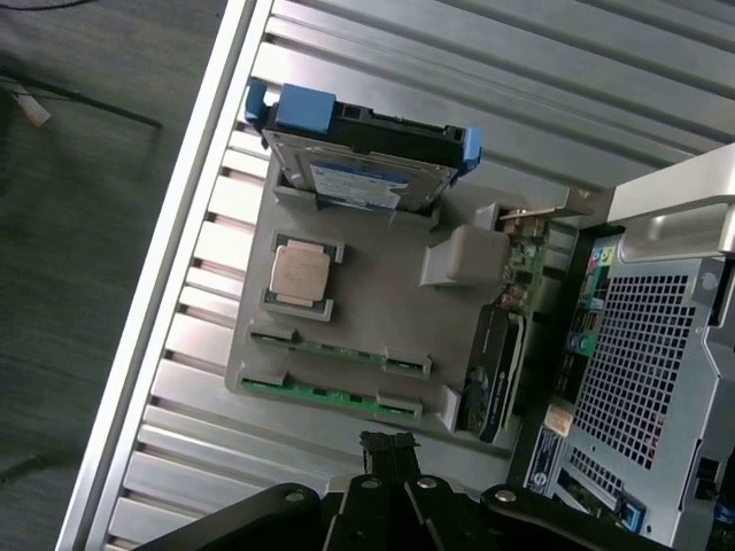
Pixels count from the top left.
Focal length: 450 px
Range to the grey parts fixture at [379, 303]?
Around 37.2 centimetres.

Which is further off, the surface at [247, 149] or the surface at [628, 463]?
The surface at [247, 149].

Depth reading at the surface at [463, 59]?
Around 38.7 centimetres.

